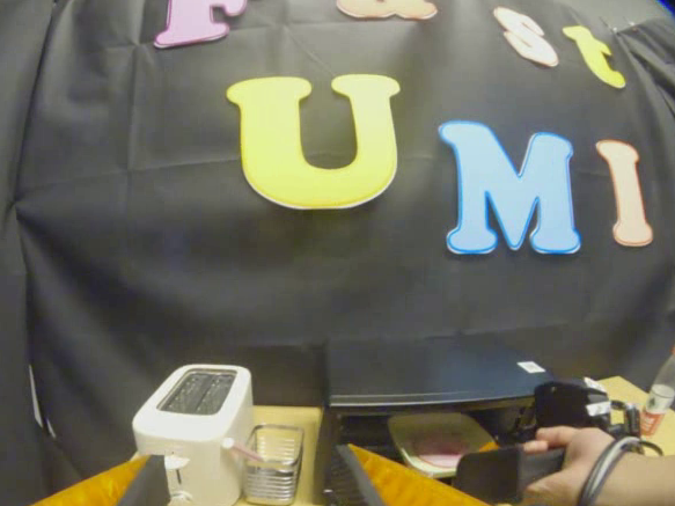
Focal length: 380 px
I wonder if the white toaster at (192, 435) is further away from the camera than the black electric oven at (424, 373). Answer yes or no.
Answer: no
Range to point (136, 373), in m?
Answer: Close to 0.705 m.
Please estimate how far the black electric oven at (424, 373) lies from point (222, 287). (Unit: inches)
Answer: 16.9 in
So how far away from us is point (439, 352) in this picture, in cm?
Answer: The camera is 58.2 cm from point (439, 352).
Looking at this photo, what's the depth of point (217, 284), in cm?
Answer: Estimated at 70.4 cm.
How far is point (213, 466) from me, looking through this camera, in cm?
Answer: Somewhere near 37.1 cm.
